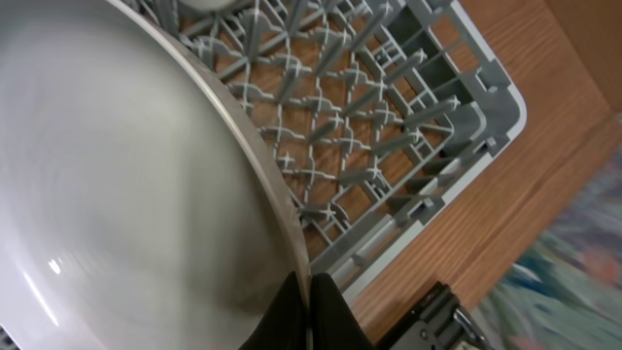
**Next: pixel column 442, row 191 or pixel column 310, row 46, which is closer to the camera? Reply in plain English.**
Pixel column 442, row 191 is in front.

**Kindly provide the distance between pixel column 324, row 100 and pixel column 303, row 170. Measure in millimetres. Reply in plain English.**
~75mm

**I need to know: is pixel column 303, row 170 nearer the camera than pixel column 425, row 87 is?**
yes

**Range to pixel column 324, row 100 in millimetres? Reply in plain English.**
Roughly 323mm from the viewpoint.

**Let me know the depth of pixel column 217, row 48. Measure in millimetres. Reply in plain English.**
Its depth is about 304mm.

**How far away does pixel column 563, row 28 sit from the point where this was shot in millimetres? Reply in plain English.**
463mm from the camera.

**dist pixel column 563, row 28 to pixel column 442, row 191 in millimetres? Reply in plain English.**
approx 397mm

